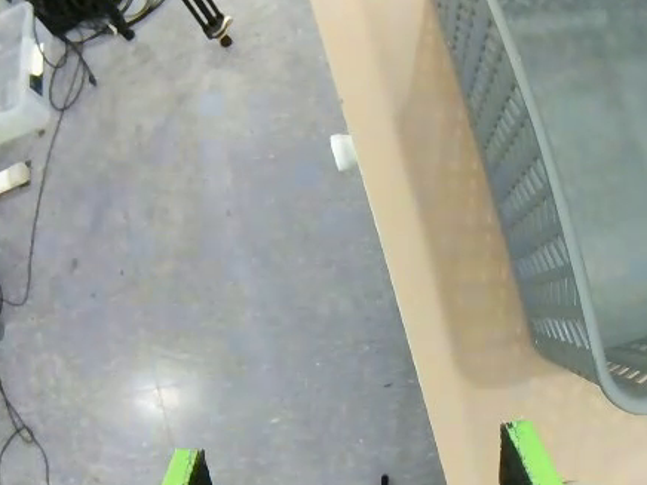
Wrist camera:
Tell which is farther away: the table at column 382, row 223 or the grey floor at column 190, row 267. The grey floor.
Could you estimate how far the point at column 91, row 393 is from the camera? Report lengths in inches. 49.1 inches.
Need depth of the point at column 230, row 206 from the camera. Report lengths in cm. 126.3 centimeters.
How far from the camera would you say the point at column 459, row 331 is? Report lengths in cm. 31.4 centimeters.
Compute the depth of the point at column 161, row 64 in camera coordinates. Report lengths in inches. 53.0 inches.
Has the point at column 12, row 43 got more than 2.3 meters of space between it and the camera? No.
